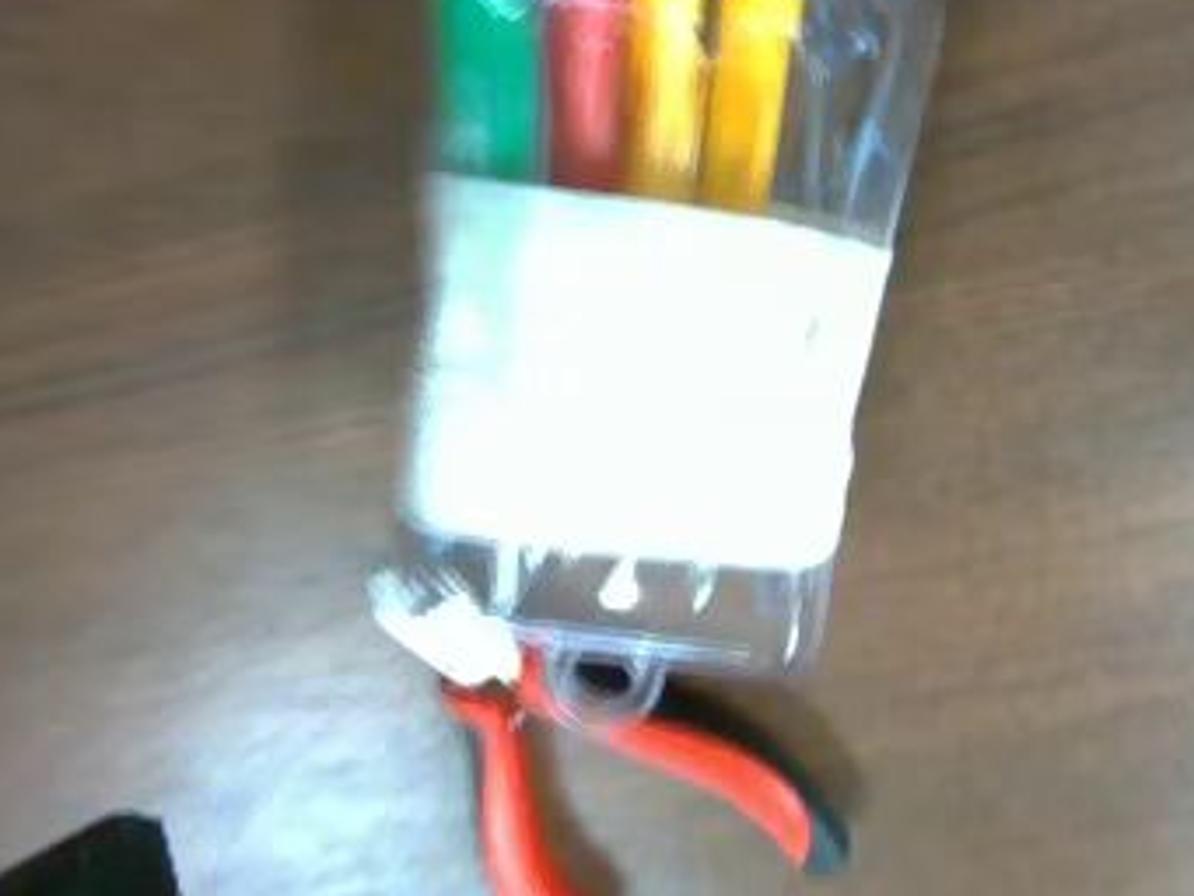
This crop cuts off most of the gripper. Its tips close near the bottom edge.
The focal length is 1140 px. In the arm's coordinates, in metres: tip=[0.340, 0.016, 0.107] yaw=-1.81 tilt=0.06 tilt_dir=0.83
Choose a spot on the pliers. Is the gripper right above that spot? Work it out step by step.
Pliers: pixel (688, 740)
Going straight down, the gripper lands at: (749, 463)
Error right in the image: about -0.012 m
Error up in the image: about -0.070 m
Image right, in the arm's axes = (cos(yaw), sin(yaw)) = (cos(-1.81), sin(-1.81)) = (-0.237, -0.972)
Image up, in the arm's axes = (-sin(yaw), cos(yaw)) = (0.972, -0.237)
Move = error right * image right + error up * image up = -0.012 * (-0.237, -0.972) + (-0.070) * (0.972, -0.237) = (-0.065, 0.028) m
Target = tip + move = (0.340, 0.016) + (-0.065, 0.028) = (0.275, 0.044) m
Distance to move = sqrt((-0.065)^2 + 0.028^2) = 0.071 m
Lined up (within 0.02 m)? 0.071 >= 0.02, so no
